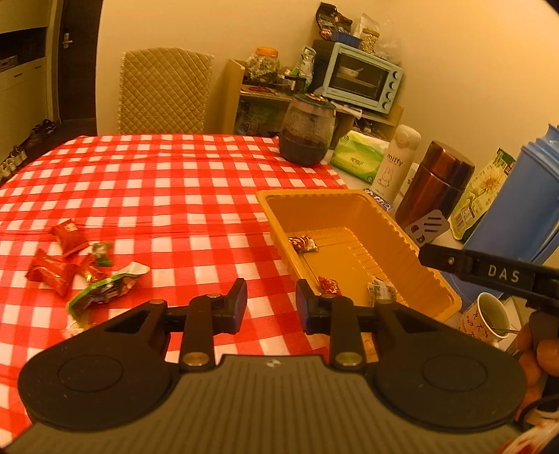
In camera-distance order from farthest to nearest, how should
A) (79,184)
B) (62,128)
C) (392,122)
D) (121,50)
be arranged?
(62,128), (392,122), (121,50), (79,184)

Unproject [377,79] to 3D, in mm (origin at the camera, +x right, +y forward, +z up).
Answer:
(561, 1165, 753)

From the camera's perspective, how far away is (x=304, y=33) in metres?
1.168

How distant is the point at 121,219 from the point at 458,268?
418 millimetres

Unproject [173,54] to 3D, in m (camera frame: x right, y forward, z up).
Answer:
(-0.441, 0.926, 0.737)

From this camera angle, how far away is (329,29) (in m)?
1.105

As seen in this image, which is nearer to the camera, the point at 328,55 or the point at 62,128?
the point at 328,55

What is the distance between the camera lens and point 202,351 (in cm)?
6.4

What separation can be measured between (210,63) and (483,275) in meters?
1.229

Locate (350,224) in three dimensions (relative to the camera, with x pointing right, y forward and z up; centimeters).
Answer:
(14.2, 45.7, -0.7)

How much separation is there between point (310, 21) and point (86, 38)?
2472 mm

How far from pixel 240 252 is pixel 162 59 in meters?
1.040

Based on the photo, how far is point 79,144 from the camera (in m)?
0.503

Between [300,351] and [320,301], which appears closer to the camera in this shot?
[320,301]

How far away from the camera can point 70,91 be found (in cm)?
204.3

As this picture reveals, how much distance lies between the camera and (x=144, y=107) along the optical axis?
1005 millimetres

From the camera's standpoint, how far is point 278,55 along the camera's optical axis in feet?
4.012

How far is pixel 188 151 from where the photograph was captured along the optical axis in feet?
1.872

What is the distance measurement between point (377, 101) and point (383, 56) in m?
0.268

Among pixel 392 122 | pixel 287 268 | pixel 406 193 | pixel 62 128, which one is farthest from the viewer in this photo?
pixel 62 128

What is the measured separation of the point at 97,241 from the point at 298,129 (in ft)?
1.532

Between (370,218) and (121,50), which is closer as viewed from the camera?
(370,218)

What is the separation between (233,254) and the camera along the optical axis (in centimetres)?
35.6
